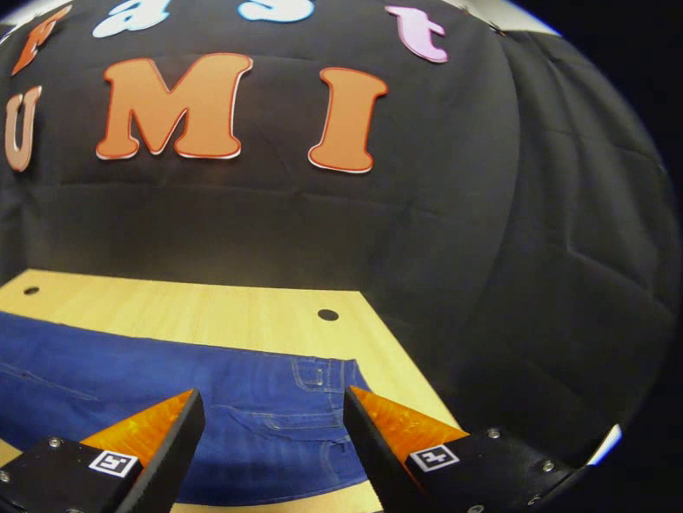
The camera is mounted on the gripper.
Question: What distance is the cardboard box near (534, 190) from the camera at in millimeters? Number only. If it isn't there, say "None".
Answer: None

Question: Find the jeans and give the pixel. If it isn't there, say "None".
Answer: (159, 387)

